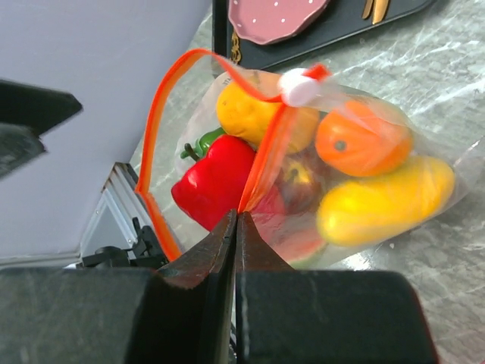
Compute the depth of the yellow fruit at pixel x=362, y=211 in camera coordinates. (Unit: centimetres) Digits only. Answer: 21.8
What depth does the camera see the pink plate at pixel x=261, y=22 at? (Unit: centimetres) Digits only. Answer: 46.9
How far is the pink plate at pixel x=261, y=22 away from the white slider at pixel x=298, y=89? (Unit: centimetres) Digits only. Answer: 38.5
From the image, estimate how long the yellow fruit at pixel x=362, y=211 really is. (Unit: centimetres) Digits only. Answer: 11.5
